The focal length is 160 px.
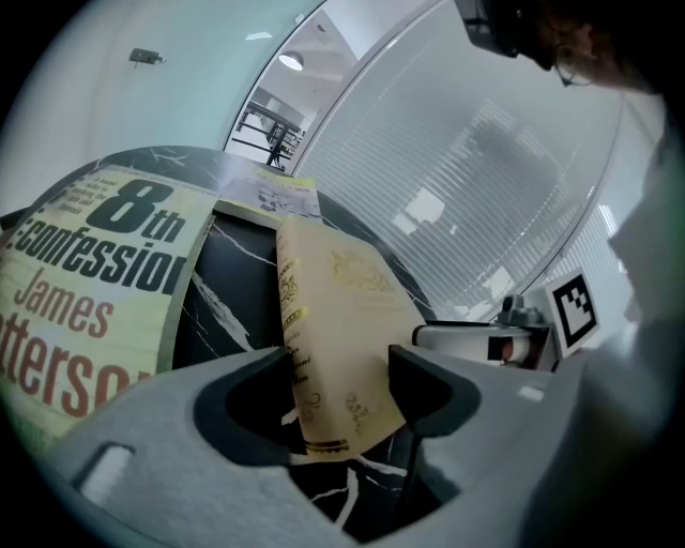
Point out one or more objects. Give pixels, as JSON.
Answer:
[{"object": "white book", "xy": [96, 289]}]

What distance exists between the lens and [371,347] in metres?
0.100

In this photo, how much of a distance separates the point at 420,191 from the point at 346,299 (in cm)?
57.5

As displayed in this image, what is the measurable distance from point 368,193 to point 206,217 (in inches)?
23.16

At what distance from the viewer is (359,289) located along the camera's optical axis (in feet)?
0.420

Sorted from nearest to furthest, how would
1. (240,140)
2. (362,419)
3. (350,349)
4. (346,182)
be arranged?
(362,419) < (350,349) < (346,182) < (240,140)

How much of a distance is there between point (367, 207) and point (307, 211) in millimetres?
366

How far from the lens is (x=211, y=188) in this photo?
0.665 feet

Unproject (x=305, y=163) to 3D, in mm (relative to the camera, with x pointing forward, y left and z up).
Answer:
(676, 173, 519)

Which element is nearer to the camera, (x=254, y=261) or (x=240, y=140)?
(x=254, y=261)

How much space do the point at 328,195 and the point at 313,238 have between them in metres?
0.613

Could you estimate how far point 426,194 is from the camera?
0.504 metres

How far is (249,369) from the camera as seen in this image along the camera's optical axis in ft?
0.178

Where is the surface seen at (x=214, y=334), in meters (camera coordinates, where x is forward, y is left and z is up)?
(0.095, 0.092, -0.046)

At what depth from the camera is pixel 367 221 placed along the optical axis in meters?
0.621

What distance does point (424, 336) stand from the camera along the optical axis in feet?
0.412

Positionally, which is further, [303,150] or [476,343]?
[303,150]

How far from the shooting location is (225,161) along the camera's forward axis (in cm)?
30.8
